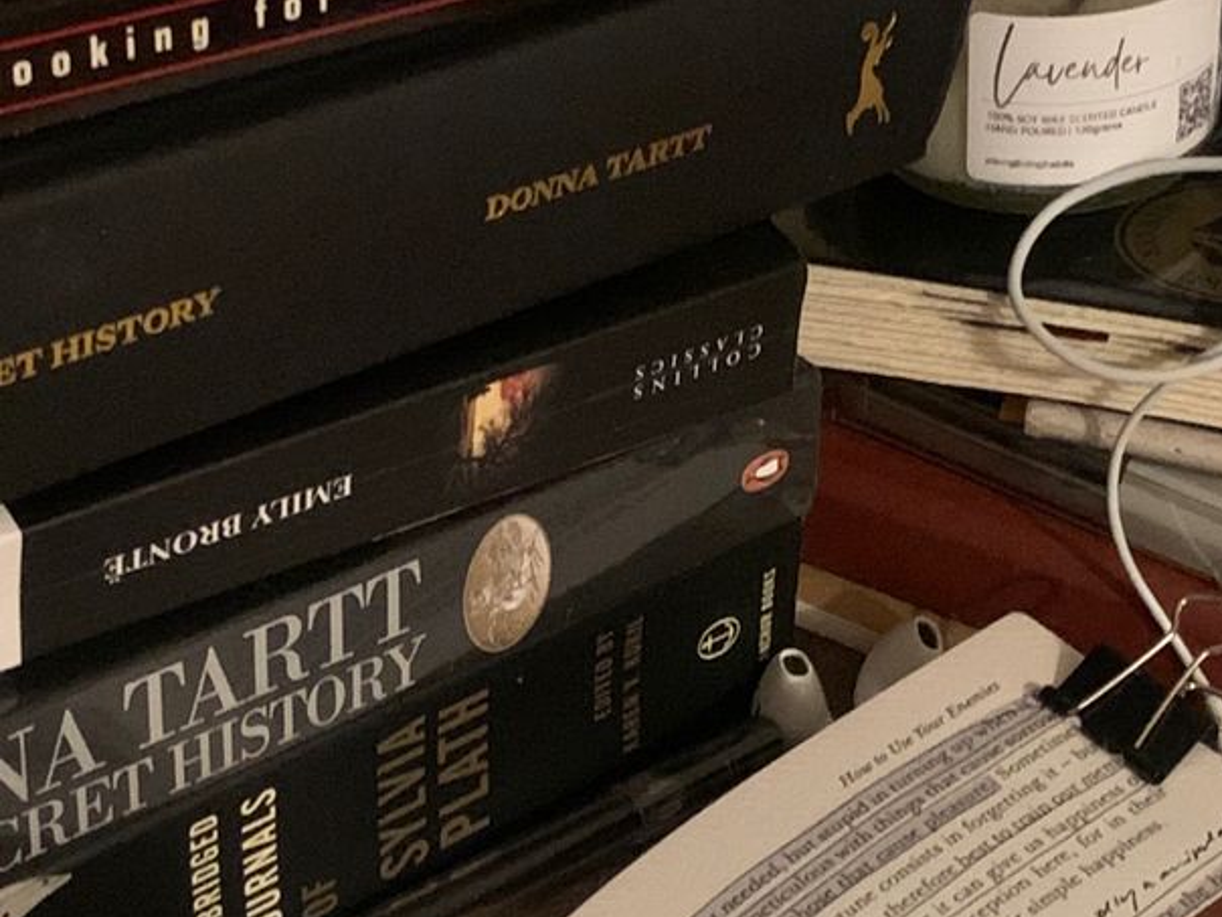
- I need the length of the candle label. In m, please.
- 0.047m
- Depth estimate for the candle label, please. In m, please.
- 0.630m
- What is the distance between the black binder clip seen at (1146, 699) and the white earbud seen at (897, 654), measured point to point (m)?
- 0.049m
